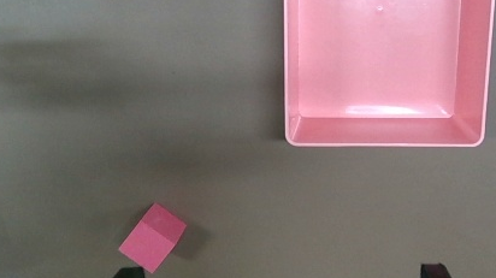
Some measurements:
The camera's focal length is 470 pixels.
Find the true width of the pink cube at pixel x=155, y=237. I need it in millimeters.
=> ~81 mm.
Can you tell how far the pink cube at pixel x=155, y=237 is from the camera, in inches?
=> ~25.6 in.
